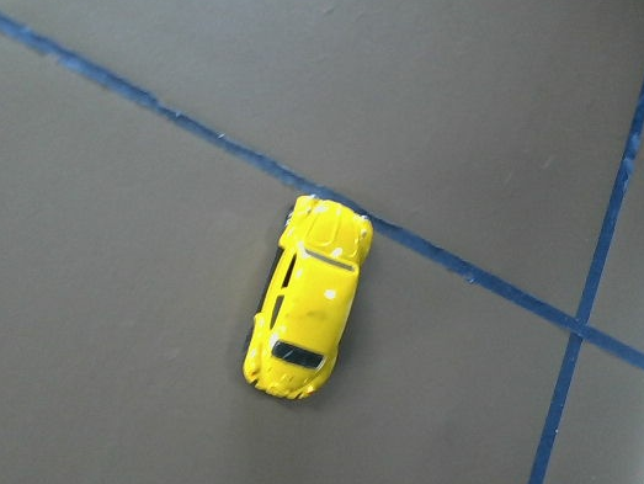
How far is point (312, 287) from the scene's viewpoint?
11.32 inches

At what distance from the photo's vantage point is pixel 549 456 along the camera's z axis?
0.347 meters

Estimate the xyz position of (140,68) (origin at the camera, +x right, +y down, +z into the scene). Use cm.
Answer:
(-10.0, -9.6, 31.8)

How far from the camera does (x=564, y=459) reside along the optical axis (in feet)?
1.147

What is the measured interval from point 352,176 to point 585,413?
20.9 cm

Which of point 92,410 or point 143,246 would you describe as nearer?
point 92,410

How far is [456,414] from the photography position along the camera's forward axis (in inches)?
13.15

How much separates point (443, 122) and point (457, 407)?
0.176 metres

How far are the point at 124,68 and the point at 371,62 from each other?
147 millimetres

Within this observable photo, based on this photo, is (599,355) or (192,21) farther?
(599,355)

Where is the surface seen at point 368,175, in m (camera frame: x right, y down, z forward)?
(0.028, -0.040, 0.346)

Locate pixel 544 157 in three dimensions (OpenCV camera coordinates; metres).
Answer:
(0.149, -0.057, 0.386)

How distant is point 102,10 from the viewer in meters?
0.317

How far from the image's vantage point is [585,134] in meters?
0.400

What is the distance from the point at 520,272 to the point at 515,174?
0.065 m

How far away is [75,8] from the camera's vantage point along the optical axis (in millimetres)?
313

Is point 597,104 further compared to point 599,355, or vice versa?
point 597,104

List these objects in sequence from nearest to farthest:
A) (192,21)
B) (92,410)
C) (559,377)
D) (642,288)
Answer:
(92,410)
(192,21)
(559,377)
(642,288)

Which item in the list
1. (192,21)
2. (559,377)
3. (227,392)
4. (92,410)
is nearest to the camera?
(92,410)

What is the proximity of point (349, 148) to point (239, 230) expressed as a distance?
0.277 ft

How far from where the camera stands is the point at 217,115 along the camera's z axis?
325mm

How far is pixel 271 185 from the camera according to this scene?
12.87 inches

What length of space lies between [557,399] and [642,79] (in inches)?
9.58
